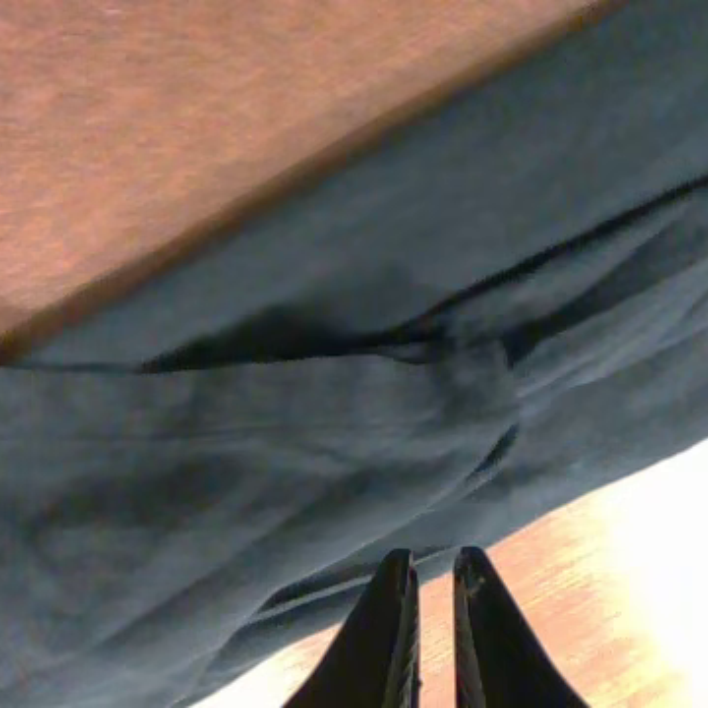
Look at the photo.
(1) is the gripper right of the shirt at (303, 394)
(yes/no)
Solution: Yes
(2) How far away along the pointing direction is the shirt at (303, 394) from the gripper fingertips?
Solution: Approximately 122 mm
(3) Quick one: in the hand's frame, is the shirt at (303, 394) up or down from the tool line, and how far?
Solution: Down: 37 mm
